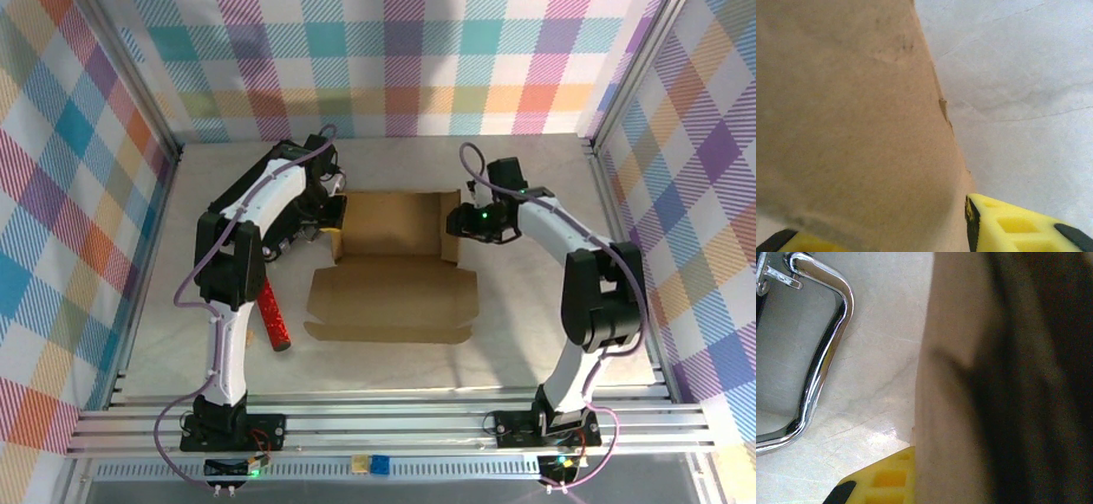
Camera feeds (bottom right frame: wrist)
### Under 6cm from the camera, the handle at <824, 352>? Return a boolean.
false

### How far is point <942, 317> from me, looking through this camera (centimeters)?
13.2cm

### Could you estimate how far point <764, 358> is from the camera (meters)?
0.113m

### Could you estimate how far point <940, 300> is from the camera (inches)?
5.0in

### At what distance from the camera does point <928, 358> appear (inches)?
5.4in

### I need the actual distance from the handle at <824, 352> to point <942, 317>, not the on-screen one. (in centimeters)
7.3cm

